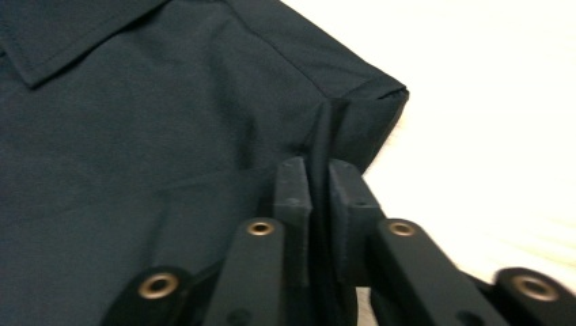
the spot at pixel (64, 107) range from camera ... 4.3 in
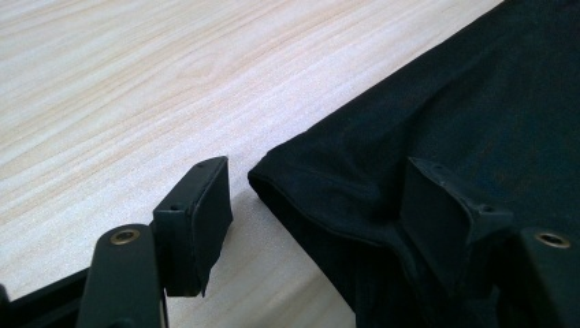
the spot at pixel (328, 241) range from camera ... 3.6 in
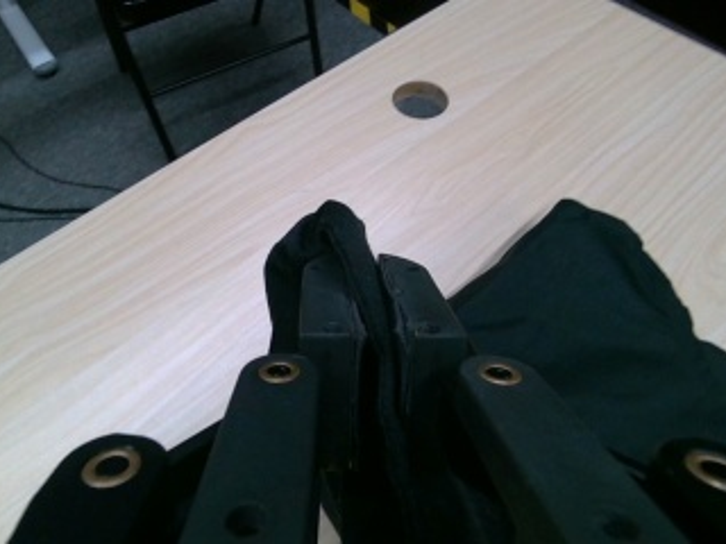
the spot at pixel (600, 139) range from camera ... 16.9 in
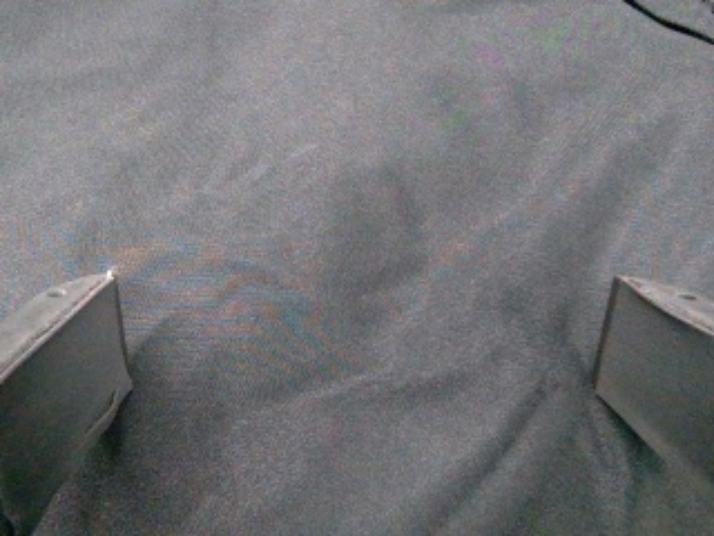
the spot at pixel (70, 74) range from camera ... 4.9 in
